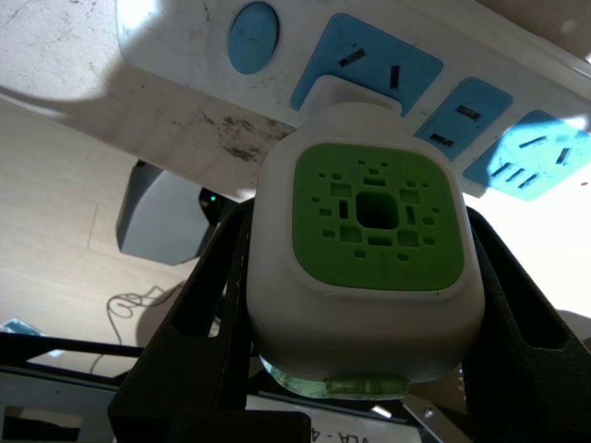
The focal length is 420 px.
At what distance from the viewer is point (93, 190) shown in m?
1.162

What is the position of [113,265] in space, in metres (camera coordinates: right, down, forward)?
(-0.582, 0.141, 1.362)

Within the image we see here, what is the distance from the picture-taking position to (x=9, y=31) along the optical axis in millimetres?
156

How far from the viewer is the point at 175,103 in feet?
0.577

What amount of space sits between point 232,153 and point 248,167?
0.40 inches

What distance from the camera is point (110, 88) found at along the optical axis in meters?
0.171

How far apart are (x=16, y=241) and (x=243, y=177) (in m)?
1.368

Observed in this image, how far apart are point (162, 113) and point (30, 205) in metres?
1.229

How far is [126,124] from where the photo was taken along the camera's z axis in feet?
0.599

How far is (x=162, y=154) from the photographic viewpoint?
194 millimetres

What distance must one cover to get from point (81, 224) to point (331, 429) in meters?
1.112

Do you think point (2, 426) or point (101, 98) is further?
point (2, 426)

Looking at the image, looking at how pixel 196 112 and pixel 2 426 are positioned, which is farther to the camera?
pixel 2 426

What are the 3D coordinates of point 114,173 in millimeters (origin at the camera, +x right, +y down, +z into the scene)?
(-478, -127, 1126)

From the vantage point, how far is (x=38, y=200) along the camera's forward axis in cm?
118.9

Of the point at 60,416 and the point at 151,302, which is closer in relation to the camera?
the point at 60,416

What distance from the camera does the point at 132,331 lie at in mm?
1603

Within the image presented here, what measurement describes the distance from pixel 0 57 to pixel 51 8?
32 millimetres

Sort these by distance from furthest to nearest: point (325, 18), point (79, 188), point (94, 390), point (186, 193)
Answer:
point (79, 188) > point (186, 193) > point (94, 390) > point (325, 18)

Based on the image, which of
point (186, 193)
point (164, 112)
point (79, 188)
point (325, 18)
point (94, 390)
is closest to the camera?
point (325, 18)

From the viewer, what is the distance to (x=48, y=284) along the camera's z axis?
4.697 feet

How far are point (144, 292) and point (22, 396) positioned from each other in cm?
118.9

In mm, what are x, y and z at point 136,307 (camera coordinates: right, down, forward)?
(-562, 305, 1502)
